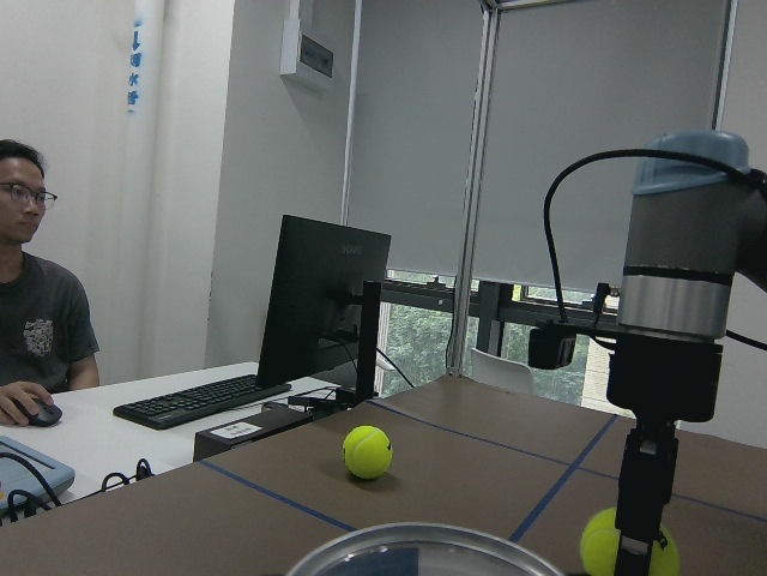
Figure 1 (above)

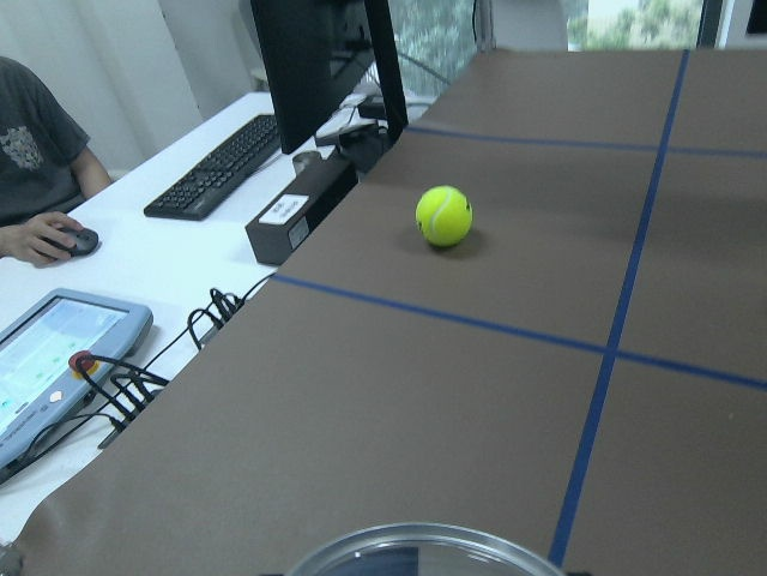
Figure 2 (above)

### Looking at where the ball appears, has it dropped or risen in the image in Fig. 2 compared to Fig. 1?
risen

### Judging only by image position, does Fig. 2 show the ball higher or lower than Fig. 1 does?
higher

